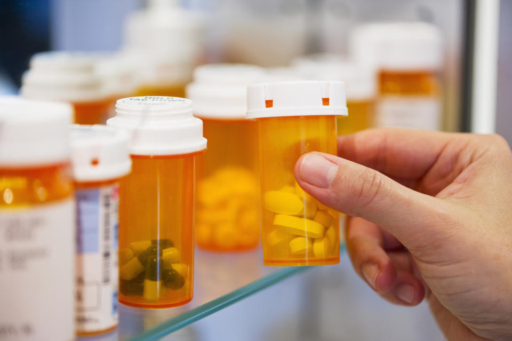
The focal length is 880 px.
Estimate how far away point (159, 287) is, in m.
0.33
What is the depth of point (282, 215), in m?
0.34
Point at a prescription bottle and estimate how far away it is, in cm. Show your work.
Location: (158, 200)
Endpoints: (155, 307), (160, 97)
Span in pixels = sqrt((160 - 155)^2 + (307 - 97)^2) = 210 px
True span ≈ 7.9 cm
Distance = focal length * true span / span in pixels = 880 * 7.9 / 210 = 33.1 cm
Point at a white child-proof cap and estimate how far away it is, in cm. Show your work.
Location: (296, 98)
Endpoints: (247, 101), (344, 96)
Span in pixels = sqrt((344 - 247)^2 + (101 - 96)^2) = 97 px
True span ≈ 3.7 cm
Distance = focal length * true span / span in pixels = 880 * 3.7 / 97 = 33.6 cm
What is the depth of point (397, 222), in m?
0.33
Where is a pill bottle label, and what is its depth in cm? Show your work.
Location: (97, 258)
Endpoints: (95, 331), (98, 188)
Span in pixels = sqrt((98 - 95)^2 + (331 - 188)^2) = 143 px
True span ≈ 4.8 cm
Distance = focal length * true span / span in pixels = 880 * 4.8 / 143 = 29.5 cm
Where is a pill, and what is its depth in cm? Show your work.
Location: (299, 225)
Endpoints: (273, 219), (323, 232)
Span in pixels = sqrt((323 - 273)^2 + (232 - 219)^2) = 52 px
True span ≈ 2.0 cm
Distance = focal length * true span / span in pixels = 880 * 2.0 / 52 = 33.8 cm
